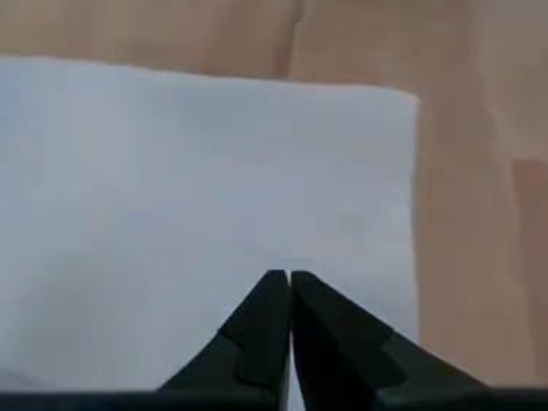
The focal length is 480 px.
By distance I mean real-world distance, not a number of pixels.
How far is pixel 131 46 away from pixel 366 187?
0.107 meters

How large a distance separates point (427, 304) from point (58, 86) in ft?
0.482

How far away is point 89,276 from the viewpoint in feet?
0.434

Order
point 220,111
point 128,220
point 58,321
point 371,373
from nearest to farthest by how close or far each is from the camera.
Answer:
point 371,373
point 58,321
point 128,220
point 220,111

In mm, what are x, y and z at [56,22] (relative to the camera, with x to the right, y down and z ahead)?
(-89, -75, 192)

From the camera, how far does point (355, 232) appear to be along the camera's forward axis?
150 mm

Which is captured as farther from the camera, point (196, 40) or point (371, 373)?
point (196, 40)

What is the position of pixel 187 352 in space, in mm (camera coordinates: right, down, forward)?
(-22, 38, 123)

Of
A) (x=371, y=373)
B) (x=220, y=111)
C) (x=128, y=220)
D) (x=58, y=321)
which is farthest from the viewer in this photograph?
(x=220, y=111)

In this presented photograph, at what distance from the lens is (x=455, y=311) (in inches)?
5.44

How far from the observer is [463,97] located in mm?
183

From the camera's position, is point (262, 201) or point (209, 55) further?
point (209, 55)

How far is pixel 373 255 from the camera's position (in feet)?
0.478

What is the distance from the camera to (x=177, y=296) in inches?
5.15

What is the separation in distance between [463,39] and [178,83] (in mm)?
116

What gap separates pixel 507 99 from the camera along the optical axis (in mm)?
185

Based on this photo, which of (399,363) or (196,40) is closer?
(399,363)

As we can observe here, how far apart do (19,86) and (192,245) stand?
0.309ft

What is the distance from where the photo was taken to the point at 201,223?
147 mm

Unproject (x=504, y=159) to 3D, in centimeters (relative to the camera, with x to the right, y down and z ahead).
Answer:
(7.8, -1.5, 16.9)

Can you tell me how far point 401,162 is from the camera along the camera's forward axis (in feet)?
0.542

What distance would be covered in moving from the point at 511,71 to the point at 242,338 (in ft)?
0.559

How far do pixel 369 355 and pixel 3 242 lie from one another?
11.5cm
